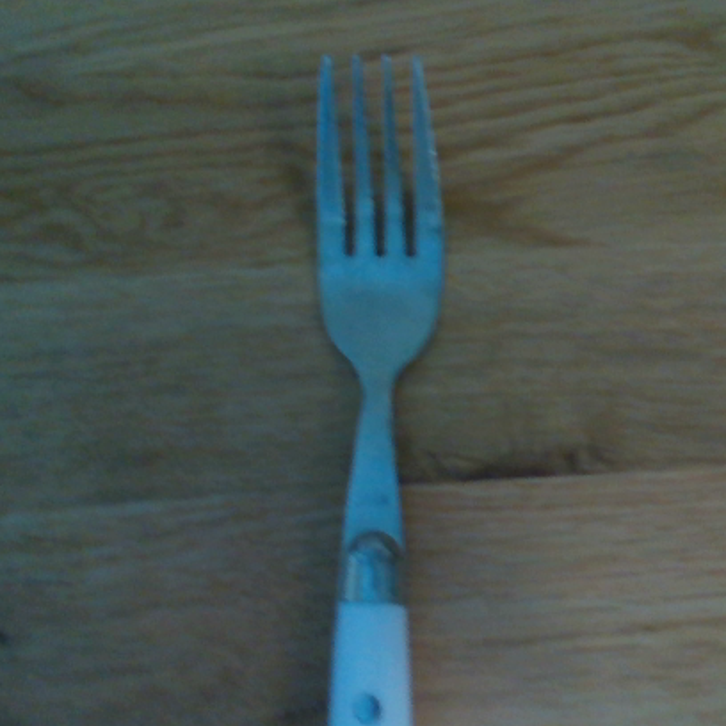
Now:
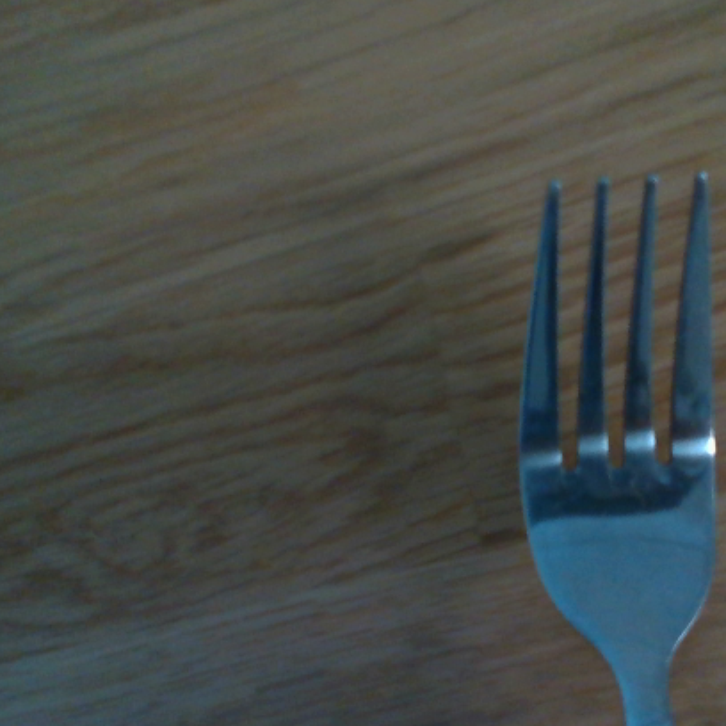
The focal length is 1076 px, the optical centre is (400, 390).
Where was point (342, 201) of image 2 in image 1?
[309, 11]
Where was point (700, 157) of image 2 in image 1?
[558, 20]
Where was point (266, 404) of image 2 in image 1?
[229, 140]
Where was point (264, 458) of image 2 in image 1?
[221, 175]
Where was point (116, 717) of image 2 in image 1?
[87, 331]
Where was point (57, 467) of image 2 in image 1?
[76, 159]
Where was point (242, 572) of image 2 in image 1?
[192, 249]
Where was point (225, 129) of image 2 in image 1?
out of view
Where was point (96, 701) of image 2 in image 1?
[75, 319]
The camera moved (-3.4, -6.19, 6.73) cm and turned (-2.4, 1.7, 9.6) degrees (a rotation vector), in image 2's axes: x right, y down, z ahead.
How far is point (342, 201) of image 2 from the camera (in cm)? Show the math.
Same point in image 1: (309, 11)
Lens distortion: small
Corrected for the turn = (309, 11) rotated by (2.4, -1.7, -9.6) degrees = (208, -18)
Parallax in y = -18 - 201 = -219 px
Pixels from centre = -18 - 390 = -408 px
Depth = (focal length × move down - pixels from centre × move ahead) / parallax = (1076 × (-6.19) - (-408) × 6.73) / (-219) = (-6660.44 - (-2745.84)) / (-219) = -3914.6 / (-219) = 17.9 cm
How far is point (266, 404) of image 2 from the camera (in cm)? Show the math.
Same point in image 1: (229, 140)
Lens distortion: small
Corrected for the turn = (229, 140) rotated by (2.4, -1.7, -9.6) degrees = (151, 126)
Parallax in y = 126 - 404 = -278 px
Pixels from centre = 126 - 390 = -264 px
Depth = (focal length × move down - pixels from centre × move ahead) / parallax = (1076 × (-6.19) - (-264) × 6.73) / (-278) = (-6660.44 - (-1776.72)) / (-278) = -4883.72 / (-278) = 17.6 cm
